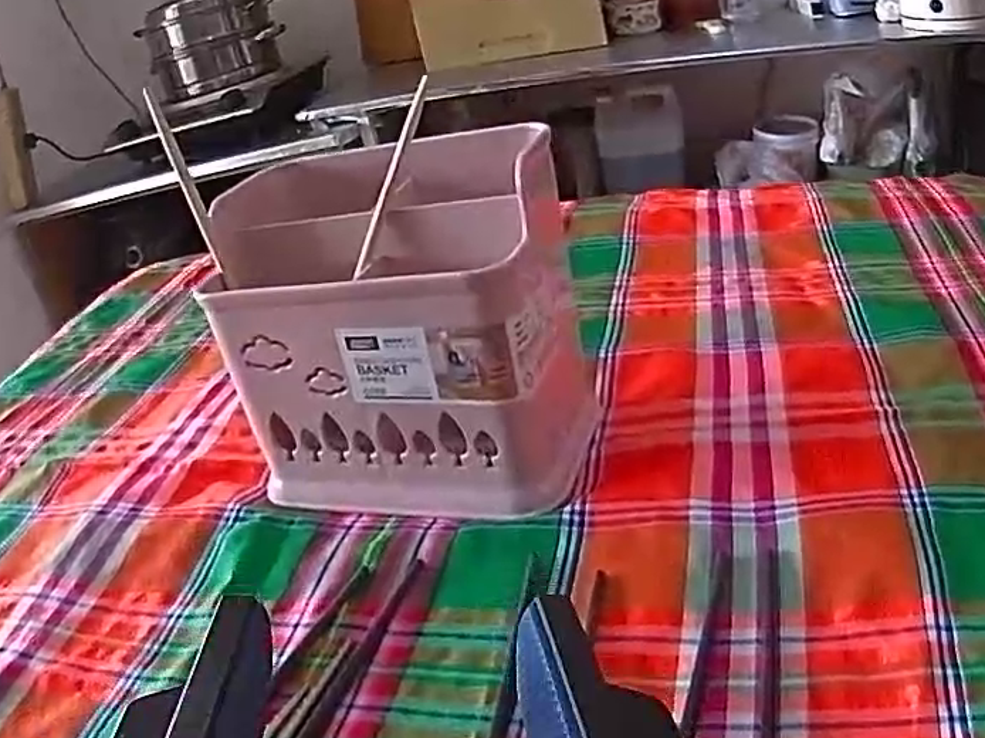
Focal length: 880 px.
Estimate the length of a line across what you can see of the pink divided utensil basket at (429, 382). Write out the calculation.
True size ≈ 17.4 cm
Edge pixels: (362, 150), (426, 514)
Apparent size = √((426 − 362)² + (514 − 150)²) = 370 px
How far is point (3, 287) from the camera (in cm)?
154.9
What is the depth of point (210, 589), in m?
0.367
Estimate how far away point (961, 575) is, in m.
0.249
